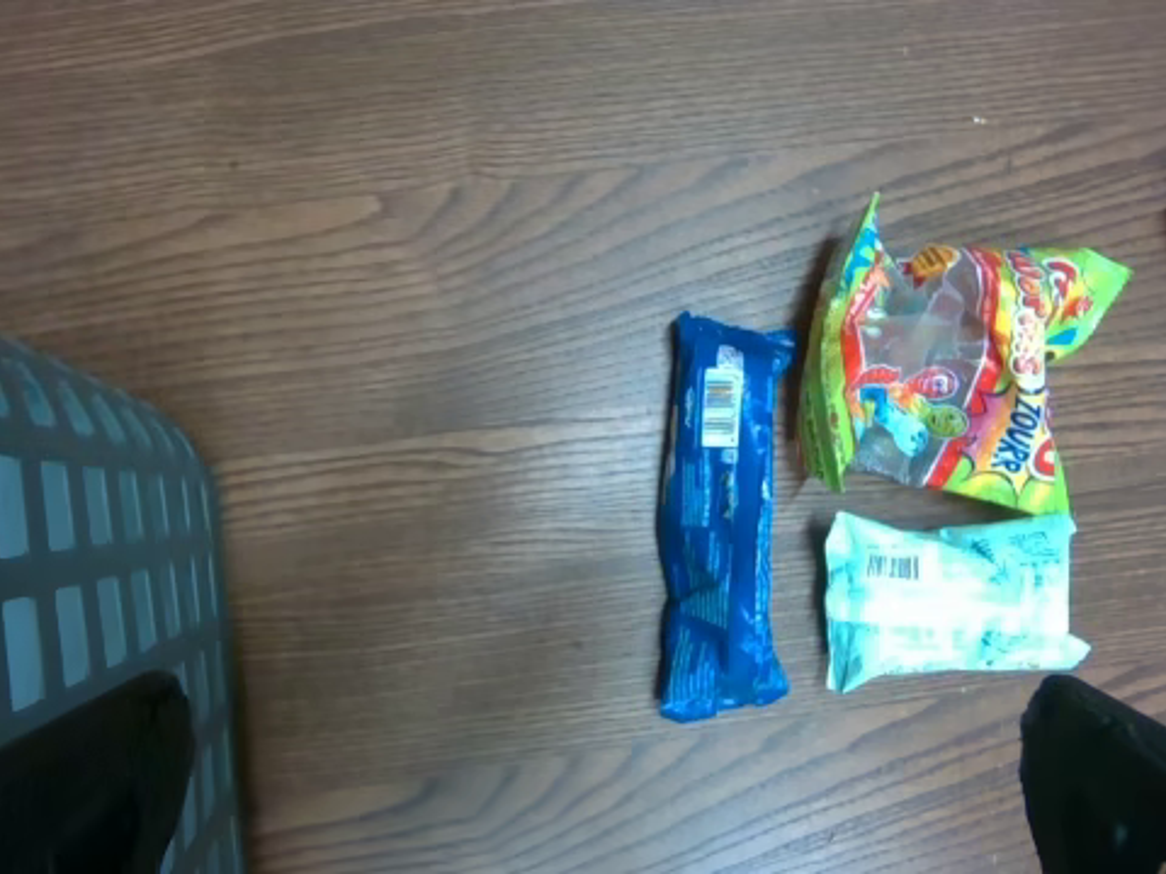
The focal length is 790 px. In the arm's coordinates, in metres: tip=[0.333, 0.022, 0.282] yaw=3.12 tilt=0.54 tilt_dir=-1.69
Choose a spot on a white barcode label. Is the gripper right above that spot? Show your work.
White barcode label: pixel (720, 379)
Where the gripper would land: (556, 558)
Offset right in the picture: about 0.073 m
Offset up in the picture: about 0.084 m
Picture right, in the arm's axes = (cos(yaw), sin(yaw)) = (cos(3.12), sin(3.12)) = (-1.000, 0.022)
Picture up, in the arm's axes = (-sin(yaw), cos(yaw)) = (-0.022, -1.000)
Move = offset right * picture right + offset up * picture up = 0.073 * (-1.000, 0.022) + 0.084 * (-0.022, -1.000) = (-0.075, -0.082) m
New position = tip + move = (0.333, 0.022) + (-0.075, -0.082) = (0.258, -0.060) m
Distance to move = sqrt((-0.075)^2 + (-0.082)^2) = 0.111 m
Lined up (within 0.02 m)? 0.111 >= 0.02, so no
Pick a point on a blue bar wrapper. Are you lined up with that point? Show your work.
Blue bar wrapper: pixel (725, 676)
Where the gripper would land: (556, 558)
Offset right in the picture: about 0.076 m
Offset up in the picture: about -0.049 m
Picture right, in the arm's axes = (cos(yaw), sin(yaw)) = (cos(3.12), sin(3.12)) = (-1.000, 0.022)
Picture up, in the arm's axes = (-sin(yaw), cos(yaw)) = (-0.022, -1.000)
Move = offset right * picture right + offset up * picture up = 0.076 * (-1.000, 0.022) + (-0.049) * (-0.022, -1.000) = (-0.075, 0.051) m
New position = tip + move = (0.333, 0.022) + (-0.075, 0.051) = (0.258, 0.073) m
Distance to move = sqrt((-0.075)^2 + 0.051^2) = 0.091 m
Lined up (within 0.02 m)? 0.091 >= 0.02, so no
